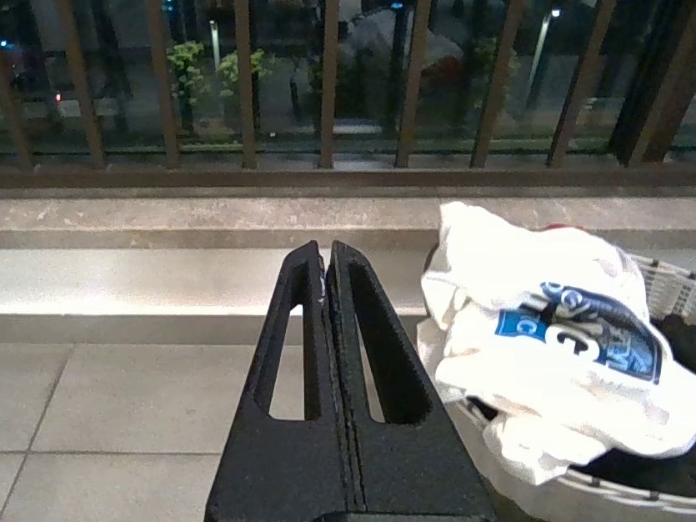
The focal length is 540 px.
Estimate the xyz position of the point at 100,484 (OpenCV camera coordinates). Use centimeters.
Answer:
(-37.4, 33.8, 76.9)

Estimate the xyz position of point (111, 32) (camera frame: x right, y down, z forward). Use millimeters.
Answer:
(-346, -334, 768)

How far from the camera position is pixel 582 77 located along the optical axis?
89.3cm

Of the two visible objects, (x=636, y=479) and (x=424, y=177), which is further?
(x=424, y=177)

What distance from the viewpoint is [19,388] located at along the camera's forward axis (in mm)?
885

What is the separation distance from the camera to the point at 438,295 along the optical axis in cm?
58.6

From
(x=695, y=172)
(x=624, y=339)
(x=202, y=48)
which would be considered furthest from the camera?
(x=695, y=172)

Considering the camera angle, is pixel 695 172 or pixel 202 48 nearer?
pixel 202 48

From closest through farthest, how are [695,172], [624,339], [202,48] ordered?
[624,339]
[202,48]
[695,172]

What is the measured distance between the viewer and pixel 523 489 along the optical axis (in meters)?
0.532

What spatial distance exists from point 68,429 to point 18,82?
1.835 feet

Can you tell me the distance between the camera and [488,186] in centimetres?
95.6

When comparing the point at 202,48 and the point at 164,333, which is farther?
the point at 164,333

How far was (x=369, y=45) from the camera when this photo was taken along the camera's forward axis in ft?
2.742

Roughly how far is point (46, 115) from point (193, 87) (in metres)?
0.250

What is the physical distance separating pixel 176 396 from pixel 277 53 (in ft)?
1.907

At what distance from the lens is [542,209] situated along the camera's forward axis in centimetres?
95.0

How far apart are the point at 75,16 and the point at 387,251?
0.591 meters

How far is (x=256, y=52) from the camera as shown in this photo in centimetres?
81.5

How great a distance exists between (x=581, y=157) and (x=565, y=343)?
1.867 feet

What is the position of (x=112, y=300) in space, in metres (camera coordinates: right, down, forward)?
(-0.435, 0.072, 0.953)

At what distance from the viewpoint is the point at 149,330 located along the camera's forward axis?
38.51 inches

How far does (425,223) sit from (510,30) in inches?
11.74
